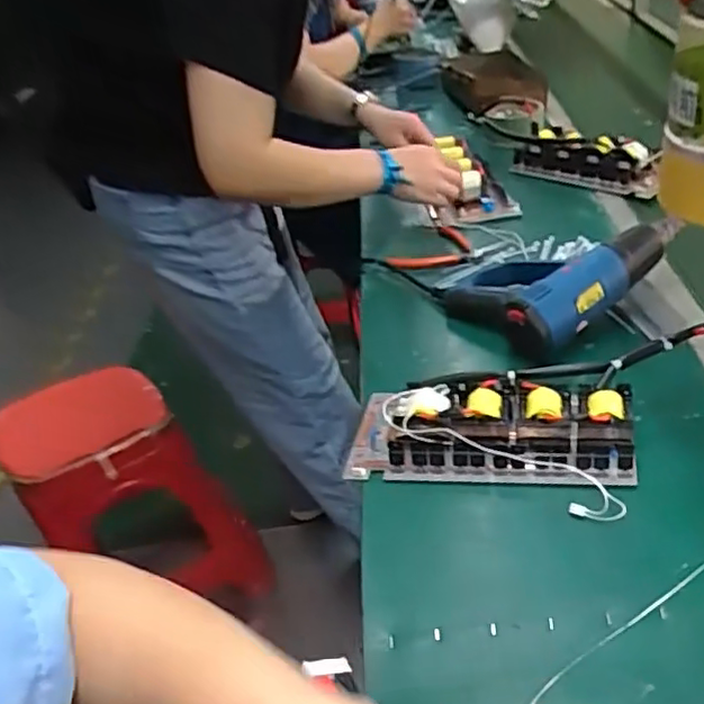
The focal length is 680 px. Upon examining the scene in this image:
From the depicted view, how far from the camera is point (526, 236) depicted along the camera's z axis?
3.509 ft

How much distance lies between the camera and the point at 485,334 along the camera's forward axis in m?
0.847

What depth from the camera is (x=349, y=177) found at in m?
0.959

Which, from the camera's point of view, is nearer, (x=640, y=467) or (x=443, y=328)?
(x=640, y=467)

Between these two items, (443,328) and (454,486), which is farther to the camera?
(443,328)

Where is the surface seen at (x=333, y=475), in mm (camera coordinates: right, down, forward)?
(-29, 223, 1223)

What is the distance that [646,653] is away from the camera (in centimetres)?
45.3

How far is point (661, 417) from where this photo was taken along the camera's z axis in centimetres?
66.9

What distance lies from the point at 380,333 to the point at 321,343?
30.4 centimetres

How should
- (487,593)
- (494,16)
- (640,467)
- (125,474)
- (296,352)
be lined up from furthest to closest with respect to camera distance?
(494,16), (125,474), (296,352), (640,467), (487,593)

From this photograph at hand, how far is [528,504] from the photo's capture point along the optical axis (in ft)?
1.993

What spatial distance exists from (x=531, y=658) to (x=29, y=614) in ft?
1.105

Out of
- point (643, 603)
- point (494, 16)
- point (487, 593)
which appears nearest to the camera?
point (643, 603)

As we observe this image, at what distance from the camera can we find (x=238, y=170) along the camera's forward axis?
905mm

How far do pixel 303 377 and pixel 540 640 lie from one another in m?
0.724

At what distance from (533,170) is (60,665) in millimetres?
1105

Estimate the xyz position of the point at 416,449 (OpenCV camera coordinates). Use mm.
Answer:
(64, 97, 662)

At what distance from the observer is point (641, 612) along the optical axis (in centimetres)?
47.9

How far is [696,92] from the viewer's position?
44.9 cm

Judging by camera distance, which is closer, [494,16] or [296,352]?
[296,352]

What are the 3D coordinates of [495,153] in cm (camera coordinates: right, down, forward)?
(26.4, -33.9, 128.2)

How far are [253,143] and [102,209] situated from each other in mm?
298

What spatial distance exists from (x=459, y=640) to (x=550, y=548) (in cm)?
12.0
